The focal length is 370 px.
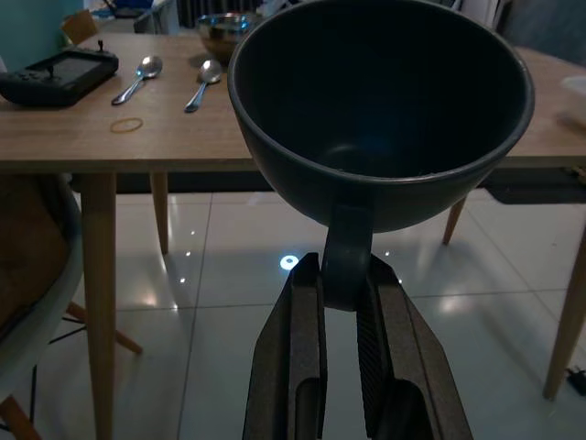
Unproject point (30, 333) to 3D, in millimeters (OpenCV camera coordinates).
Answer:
(-360, 161, 499)

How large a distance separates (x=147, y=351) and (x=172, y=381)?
0.390 ft

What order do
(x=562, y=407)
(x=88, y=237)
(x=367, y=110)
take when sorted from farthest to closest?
(x=562, y=407) > (x=88, y=237) > (x=367, y=110)

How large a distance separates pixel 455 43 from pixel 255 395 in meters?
0.133

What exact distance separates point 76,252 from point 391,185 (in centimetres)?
65.6

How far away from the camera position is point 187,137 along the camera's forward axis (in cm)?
45.4

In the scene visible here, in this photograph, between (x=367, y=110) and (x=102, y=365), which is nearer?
(x=367, y=110)

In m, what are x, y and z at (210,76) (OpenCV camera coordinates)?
(-0.139, -0.230, 0.610)

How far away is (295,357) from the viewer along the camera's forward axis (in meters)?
0.067

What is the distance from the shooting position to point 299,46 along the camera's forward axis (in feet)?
0.461

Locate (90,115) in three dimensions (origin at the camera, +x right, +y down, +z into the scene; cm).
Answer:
(-27.4, -13.4, 49.2)

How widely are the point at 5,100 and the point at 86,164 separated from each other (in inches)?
9.61

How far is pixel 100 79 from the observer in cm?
58.6

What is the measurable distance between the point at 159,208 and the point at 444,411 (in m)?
1.101

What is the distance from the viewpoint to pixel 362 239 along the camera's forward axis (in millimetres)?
92

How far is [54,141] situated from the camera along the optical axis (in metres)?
0.428

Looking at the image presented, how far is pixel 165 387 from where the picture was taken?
0.883m

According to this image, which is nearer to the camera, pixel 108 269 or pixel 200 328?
pixel 108 269

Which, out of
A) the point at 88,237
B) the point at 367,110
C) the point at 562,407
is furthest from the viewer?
the point at 562,407

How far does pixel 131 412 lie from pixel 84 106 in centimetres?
67.9

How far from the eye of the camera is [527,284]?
1.287 m

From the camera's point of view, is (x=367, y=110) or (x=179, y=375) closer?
(x=367, y=110)

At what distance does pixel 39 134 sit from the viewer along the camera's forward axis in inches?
17.33
